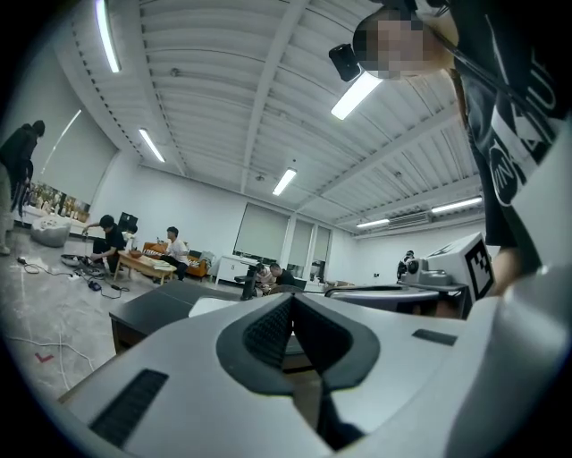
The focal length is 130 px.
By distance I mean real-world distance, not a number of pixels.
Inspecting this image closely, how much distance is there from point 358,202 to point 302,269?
286.5cm

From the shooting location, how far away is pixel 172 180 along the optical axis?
3.31 m

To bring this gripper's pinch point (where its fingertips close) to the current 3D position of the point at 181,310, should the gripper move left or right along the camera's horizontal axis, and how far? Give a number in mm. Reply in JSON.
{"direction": "left", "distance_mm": 355}

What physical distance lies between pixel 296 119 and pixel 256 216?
3.11 m

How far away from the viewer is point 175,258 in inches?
91.38

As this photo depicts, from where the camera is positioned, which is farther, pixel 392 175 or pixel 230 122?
pixel 392 175

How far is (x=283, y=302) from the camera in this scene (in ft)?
0.30

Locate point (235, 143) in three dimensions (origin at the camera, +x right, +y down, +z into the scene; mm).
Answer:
(-1022, -1656, 2277)

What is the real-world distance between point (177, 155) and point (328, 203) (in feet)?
14.29

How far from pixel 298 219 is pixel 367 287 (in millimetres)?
4669

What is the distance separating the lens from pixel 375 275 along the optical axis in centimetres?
427.3

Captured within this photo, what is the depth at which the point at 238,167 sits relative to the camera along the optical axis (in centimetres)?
305.9

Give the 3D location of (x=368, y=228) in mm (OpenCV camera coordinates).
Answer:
(3069, 4, 4693)

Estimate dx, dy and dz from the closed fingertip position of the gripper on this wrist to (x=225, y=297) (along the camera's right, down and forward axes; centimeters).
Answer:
(-32.2, 29.4, 49.1)

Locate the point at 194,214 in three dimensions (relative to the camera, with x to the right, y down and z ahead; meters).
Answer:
(-2.771, -0.422, 3.517)

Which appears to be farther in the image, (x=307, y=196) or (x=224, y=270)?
(x=307, y=196)

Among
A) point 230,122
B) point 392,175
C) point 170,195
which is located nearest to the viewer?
point 230,122

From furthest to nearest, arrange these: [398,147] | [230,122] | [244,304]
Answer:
[230,122] > [398,147] > [244,304]

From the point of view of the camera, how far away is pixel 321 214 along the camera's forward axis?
15.770ft

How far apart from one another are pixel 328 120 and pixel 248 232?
139.29 inches

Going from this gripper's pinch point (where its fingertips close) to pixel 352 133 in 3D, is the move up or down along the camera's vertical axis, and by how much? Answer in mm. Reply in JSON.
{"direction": "up", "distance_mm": 1452}

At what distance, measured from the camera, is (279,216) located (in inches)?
179.42

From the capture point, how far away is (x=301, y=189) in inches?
134.21

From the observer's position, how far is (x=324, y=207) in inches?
167.76

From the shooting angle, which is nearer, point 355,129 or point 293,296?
point 293,296

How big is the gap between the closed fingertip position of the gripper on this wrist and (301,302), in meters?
0.02

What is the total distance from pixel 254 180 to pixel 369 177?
282.4cm
